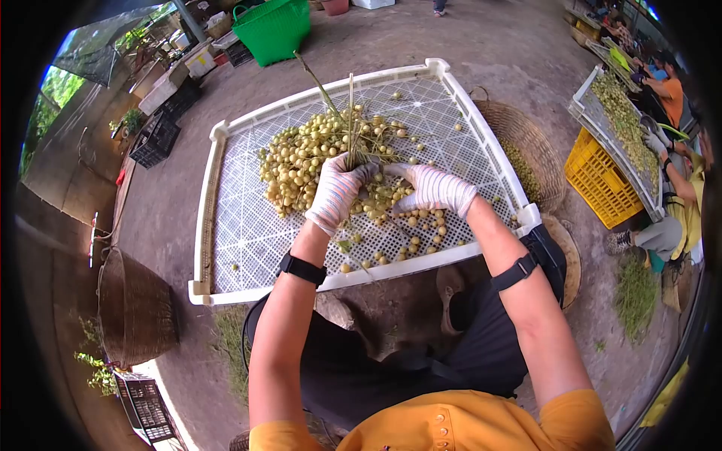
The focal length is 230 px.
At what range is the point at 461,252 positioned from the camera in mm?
400

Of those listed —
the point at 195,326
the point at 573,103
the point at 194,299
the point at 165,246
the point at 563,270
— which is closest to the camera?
the point at 563,270

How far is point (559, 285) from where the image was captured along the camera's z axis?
0.780 ft

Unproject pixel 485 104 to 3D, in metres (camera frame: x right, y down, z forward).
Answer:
(0.446, -0.444, 0.711)

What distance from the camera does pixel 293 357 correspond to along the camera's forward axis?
0.833 feet

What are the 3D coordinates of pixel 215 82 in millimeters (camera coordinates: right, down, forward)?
(-1324, -1213, 1417)

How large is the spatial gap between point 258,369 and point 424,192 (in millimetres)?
331

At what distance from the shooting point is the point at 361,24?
54.35 inches

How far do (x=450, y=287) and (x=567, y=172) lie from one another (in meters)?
0.765

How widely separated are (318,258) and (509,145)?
885mm

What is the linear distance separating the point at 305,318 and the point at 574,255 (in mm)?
747

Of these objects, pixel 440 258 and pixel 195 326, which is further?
pixel 195 326

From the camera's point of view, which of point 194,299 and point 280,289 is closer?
point 280,289

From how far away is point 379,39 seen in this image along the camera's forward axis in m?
1.227

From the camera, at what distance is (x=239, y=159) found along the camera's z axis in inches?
23.64

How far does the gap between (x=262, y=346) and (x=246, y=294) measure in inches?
9.90

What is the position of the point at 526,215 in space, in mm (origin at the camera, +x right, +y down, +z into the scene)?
(324, -13, 390)

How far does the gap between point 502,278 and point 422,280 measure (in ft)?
1.557

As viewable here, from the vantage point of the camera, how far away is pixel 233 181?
576mm

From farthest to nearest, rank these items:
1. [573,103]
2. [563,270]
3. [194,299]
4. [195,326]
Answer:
[195,326]
[573,103]
[194,299]
[563,270]

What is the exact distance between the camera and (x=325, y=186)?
11.93 inches

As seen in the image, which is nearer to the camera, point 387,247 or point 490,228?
point 490,228

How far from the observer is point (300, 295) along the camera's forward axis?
0.903 feet
